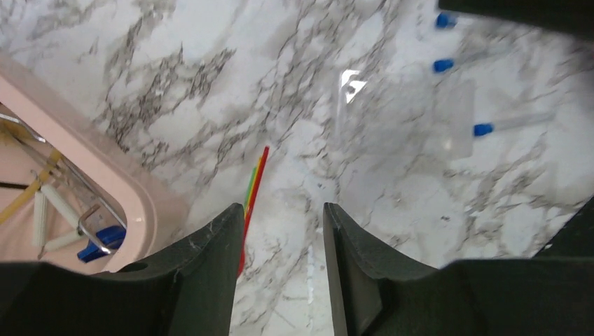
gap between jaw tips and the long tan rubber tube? 288mm
